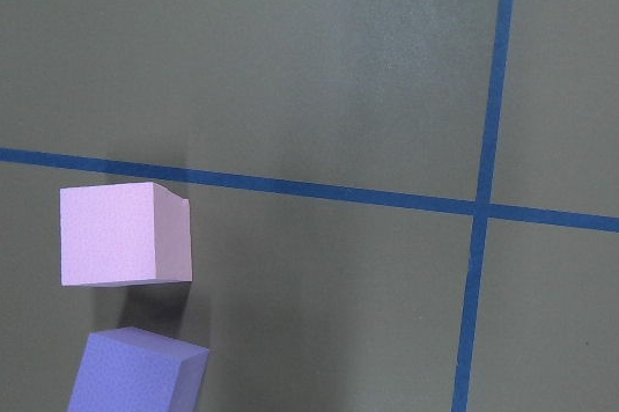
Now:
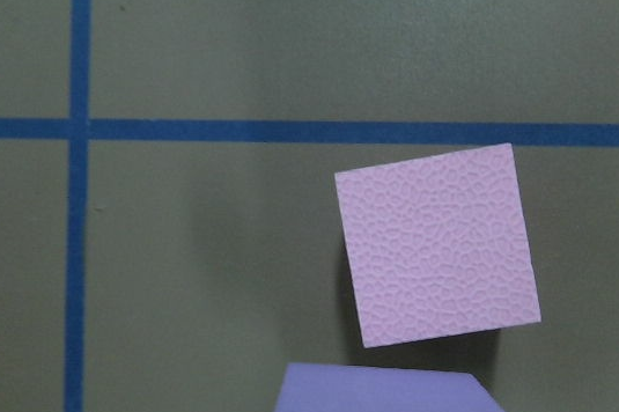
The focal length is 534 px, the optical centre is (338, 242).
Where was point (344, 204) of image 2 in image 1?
[62, 206]
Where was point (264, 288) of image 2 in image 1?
[50, 258]
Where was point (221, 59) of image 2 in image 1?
[43, 116]
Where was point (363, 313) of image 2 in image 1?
[64, 267]
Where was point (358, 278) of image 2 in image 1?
[64, 247]
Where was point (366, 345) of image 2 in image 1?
[62, 283]
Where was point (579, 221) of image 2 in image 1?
[240, 236]
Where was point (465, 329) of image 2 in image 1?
[115, 279]
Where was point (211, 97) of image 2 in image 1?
[34, 138]
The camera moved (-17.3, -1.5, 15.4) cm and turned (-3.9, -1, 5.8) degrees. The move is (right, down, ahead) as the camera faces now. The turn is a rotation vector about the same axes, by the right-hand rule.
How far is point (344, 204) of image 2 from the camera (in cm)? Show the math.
Same point in image 1: (62, 206)
Lens distortion: small
Without the rotation = (62, 206) rotated by (3.9, 1, -5.8) degrees = (68, 197)
Parallax in x = 68 - 344 = -276 px
Pixels from centre = 68 - 338 = -270 px
Depth = (focal length * move right - pixels from centre * move ahead) / parallax = (534 * (-17.3) - (-270) * 15.4) / (-276) = (-9238.2 - (-4158)) / (-276) = -5080.2 / (-276) = 18.4 cm
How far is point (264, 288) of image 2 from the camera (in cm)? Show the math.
Same point in image 1: (50, 258)
Lens distortion: small
Without the rotation = (50, 258) rotated by (3.9, 1, -5.8) degrees = (64, 250)
Parallax in x = 64 - 264 = -200 px
Pixels from centre = 64 - 338 = -274 px
Depth = (focal length * move right - pixels from centre * move ahead) / parallax = (534 * (-17.3) - (-274) * 15.4) / (-200) = (-9238.2 - (-4219.6)) / (-200) = -5018.6 / (-200) = 25.1 cm
